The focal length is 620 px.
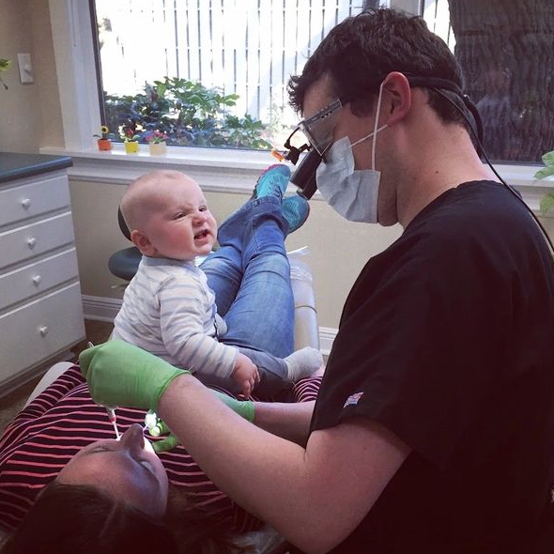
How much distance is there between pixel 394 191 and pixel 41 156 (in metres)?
1.97

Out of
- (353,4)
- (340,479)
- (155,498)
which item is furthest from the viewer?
(353,4)

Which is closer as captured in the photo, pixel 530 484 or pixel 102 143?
pixel 530 484

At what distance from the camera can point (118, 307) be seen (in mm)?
3138

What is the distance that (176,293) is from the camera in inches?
52.8

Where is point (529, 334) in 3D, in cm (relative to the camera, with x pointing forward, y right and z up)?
(73, 29, -7)

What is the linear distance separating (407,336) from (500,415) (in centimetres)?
17

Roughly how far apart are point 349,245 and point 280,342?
118 centimetres

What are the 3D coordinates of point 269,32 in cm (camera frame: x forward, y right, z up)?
(271, -3, 106)

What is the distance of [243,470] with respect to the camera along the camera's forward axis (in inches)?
30.5

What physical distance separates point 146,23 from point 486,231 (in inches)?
102

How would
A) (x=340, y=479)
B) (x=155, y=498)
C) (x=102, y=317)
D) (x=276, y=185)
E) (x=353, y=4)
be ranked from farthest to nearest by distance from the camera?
(x=102, y=317) > (x=353, y=4) > (x=276, y=185) > (x=155, y=498) > (x=340, y=479)

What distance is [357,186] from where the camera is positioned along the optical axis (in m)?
1.01

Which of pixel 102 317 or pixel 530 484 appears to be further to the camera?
pixel 102 317

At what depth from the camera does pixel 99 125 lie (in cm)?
306

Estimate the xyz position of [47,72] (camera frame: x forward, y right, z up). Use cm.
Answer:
(293, -108, 96)

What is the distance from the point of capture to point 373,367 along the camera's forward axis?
2.31 ft

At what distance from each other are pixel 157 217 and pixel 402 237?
2.47ft

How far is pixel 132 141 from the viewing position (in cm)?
294

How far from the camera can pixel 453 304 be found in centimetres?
68

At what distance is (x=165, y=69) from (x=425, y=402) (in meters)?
2.59

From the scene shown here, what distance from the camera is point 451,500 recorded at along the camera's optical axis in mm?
772

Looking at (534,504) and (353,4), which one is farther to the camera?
(353,4)
